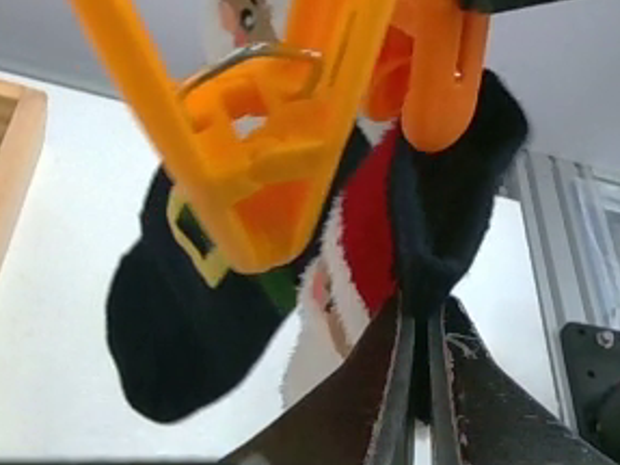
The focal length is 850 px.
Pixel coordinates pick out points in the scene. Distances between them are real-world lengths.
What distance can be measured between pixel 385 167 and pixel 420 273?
0.02m

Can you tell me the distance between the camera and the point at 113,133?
0.68 metres

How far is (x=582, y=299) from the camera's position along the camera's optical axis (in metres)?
0.70

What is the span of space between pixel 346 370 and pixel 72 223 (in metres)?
0.53

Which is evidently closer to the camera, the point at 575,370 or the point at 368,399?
the point at 368,399

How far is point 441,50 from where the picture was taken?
0.13m

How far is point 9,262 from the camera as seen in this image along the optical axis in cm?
57.3

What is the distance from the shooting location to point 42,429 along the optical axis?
50.5 cm

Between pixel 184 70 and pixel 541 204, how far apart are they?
0.34 meters

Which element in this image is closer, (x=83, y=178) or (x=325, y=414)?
(x=325, y=414)

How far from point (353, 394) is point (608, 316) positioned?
0.65m

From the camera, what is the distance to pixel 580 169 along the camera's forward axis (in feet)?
2.71

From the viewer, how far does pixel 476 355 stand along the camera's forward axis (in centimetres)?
11.0

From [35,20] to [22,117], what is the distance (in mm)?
164

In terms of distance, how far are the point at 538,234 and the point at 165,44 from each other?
1.186ft

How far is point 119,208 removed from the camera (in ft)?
2.07

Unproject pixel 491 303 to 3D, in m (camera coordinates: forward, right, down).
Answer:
(0.672, 0.147, 0.057)

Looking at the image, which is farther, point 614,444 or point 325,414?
point 614,444

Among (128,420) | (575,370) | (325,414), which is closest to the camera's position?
(325,414)

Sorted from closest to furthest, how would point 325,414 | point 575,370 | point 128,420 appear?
1. point 325,414
2. point 128,420
3. point 575,370

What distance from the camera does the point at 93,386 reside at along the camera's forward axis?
0.53 metres

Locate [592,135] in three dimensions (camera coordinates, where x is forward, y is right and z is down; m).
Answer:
(0.798, 0.276, -0.095)

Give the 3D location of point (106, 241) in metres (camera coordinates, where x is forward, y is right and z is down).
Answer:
(0.607, -0.137, 0.006)
